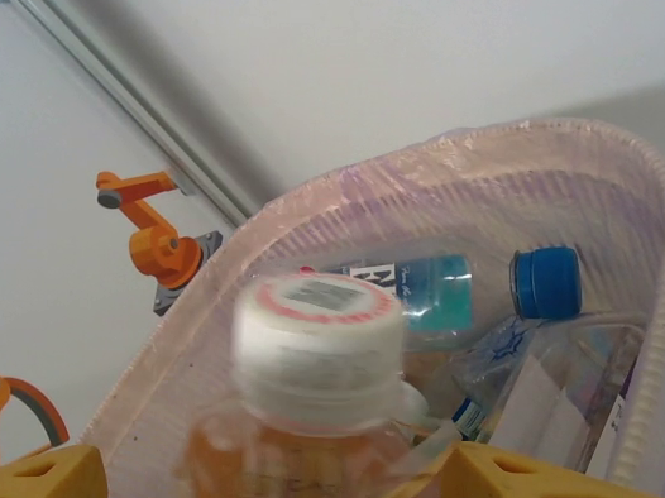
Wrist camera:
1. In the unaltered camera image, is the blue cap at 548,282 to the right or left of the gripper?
right
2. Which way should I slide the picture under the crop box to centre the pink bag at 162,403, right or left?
right
